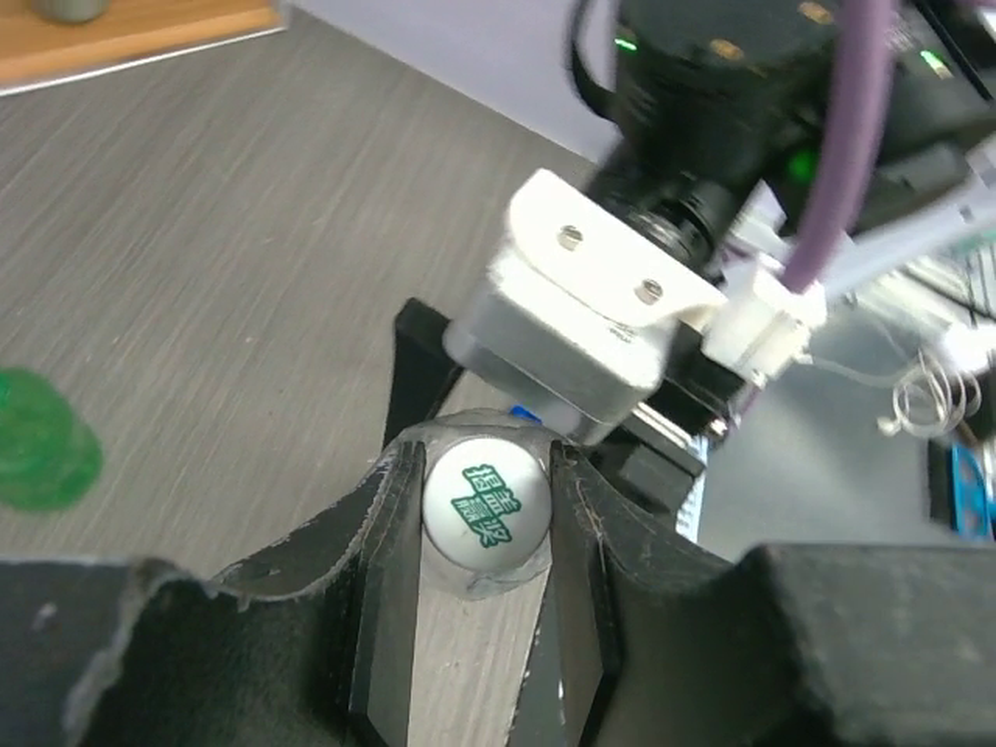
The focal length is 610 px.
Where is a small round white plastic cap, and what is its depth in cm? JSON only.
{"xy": [486, 497], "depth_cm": 13.3}
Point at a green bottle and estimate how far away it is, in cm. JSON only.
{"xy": [50, 450], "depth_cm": 31.8}
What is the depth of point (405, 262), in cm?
55.9
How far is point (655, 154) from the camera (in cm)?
17.6
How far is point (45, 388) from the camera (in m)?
0.321
